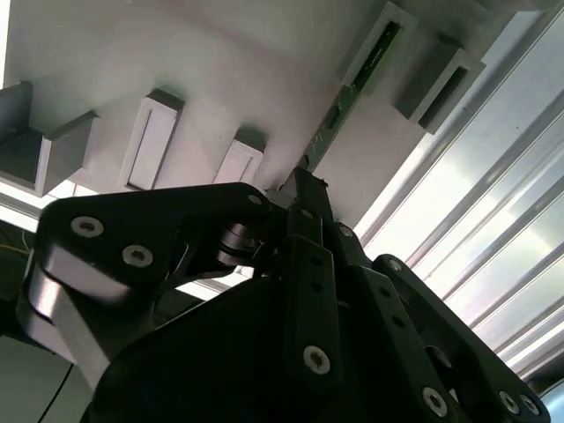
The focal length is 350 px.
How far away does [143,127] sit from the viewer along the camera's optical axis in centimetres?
17.6

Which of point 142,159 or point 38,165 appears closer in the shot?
point 38,165

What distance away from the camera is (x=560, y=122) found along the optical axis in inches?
7.40

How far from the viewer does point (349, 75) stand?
0.150 metres

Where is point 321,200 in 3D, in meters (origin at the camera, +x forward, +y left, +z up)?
(0.148, -0.017, 0.004)

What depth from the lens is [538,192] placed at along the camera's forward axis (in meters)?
0.209

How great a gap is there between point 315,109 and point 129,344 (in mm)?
147

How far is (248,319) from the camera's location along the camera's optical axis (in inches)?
3.02

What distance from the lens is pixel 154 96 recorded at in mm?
171

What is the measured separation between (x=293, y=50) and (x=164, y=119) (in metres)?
0.072

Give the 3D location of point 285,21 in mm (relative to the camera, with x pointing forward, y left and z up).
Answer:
(160, -2, 86)

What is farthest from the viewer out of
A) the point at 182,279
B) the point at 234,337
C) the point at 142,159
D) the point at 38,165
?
the point at 142,159

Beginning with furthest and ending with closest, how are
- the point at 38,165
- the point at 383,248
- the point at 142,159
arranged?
the point at 383,248
the point at 142,159
the point at 38,165

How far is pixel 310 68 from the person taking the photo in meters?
0.170

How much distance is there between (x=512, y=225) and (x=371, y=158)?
0.358 feet

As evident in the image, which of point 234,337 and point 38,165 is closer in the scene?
point 234,337

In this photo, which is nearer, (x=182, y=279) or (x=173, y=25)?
(x=182, y=279)

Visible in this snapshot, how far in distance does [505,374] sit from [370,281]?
0.042m

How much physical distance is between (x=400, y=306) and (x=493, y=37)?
143 mm

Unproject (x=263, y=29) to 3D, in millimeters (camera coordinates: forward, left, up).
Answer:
(162, 8, 83)

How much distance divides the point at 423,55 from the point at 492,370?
13.9 centimetres

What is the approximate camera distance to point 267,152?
19.3 cm

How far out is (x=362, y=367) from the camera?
7.8cm
